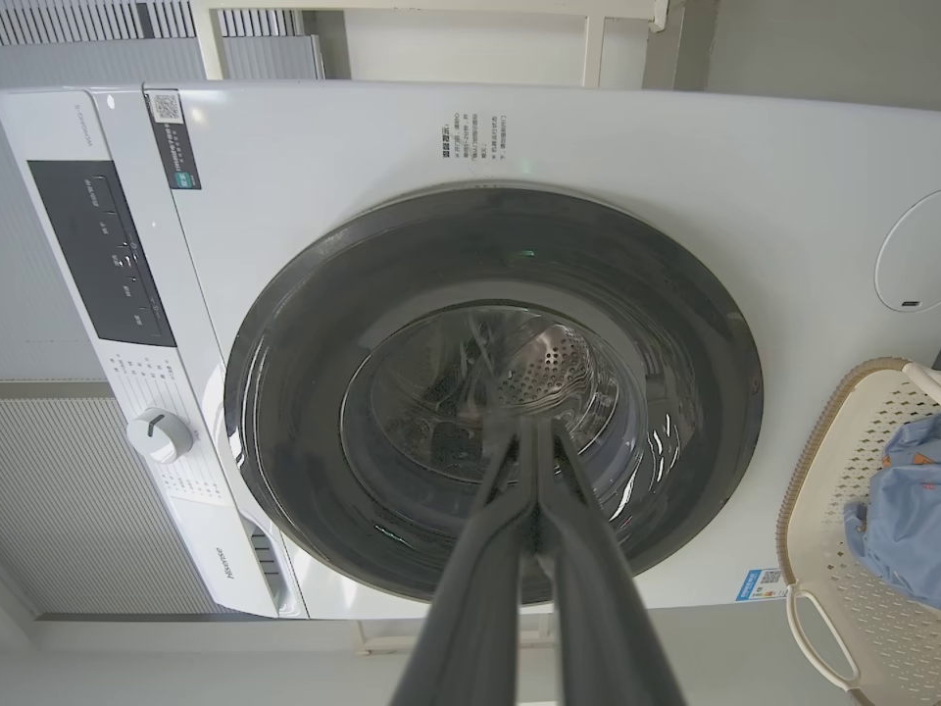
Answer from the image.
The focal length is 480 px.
### The dark control panel, length end to end? Answer in millimetres.
145

